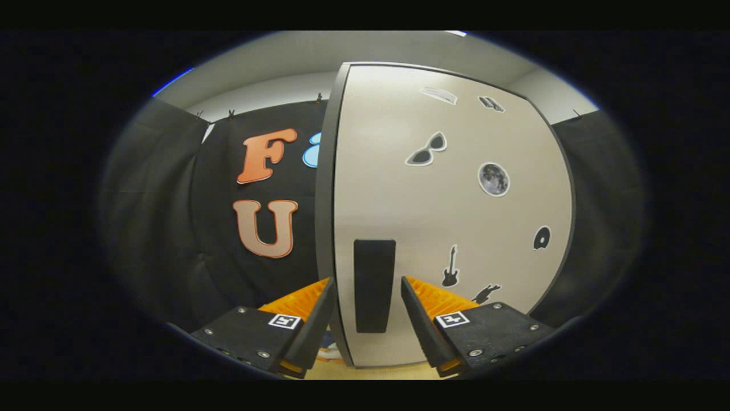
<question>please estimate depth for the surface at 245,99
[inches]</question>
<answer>31.4</answer>
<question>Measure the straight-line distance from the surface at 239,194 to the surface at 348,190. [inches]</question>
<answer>31.4</answer>
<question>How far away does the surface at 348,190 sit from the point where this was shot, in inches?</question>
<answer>7.1</answer>
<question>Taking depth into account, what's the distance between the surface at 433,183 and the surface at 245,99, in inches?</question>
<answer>53.6</answer>
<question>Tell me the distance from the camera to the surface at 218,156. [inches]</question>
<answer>27.0</answer>
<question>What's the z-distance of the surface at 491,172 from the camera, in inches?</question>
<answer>7.0</answer>
